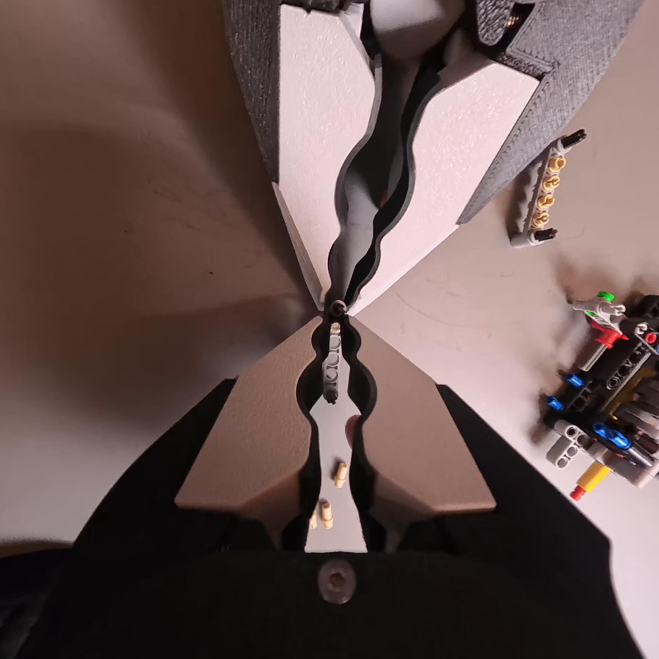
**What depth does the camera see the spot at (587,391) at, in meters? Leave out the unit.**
0.173

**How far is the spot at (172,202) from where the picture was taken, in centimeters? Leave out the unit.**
15.3

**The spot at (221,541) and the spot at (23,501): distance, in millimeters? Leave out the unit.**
176

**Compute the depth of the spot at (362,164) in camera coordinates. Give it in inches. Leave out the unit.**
6.2

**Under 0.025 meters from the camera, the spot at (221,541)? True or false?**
False

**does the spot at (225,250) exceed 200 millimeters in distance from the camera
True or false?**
False

